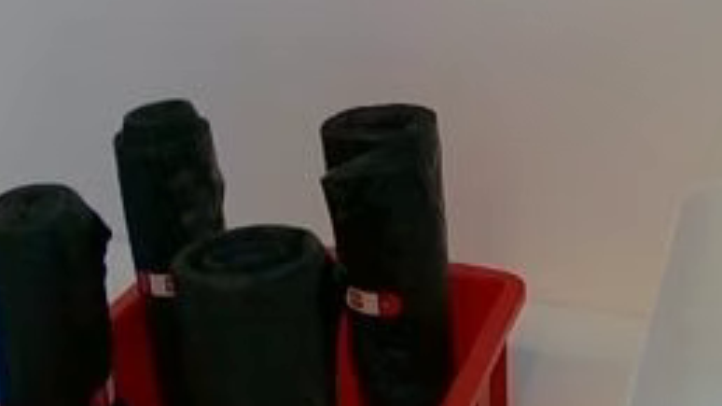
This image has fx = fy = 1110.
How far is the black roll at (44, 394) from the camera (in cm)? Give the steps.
Physical span ≈ 3.7 cm
Edge pixels: (1, 402), (111, 382)
Span in the image = √((111 - 1)² + (402 - 382)²) = 112 px
Depth = focal length × physical span / span in the image = 1110 × 3.7 / 112 = 36.7 cm
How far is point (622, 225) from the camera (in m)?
0.602
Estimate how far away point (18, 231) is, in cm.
35.6
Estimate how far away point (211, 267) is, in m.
0.342
